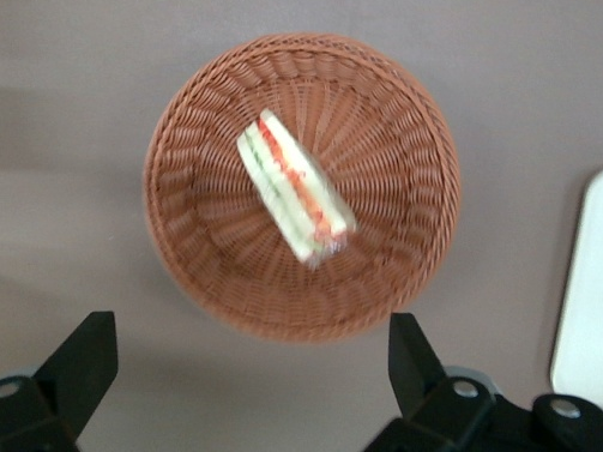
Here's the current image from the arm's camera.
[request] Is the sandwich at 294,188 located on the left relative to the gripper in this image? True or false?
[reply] False.
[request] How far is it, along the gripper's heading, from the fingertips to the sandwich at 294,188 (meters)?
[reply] 0.225 m.
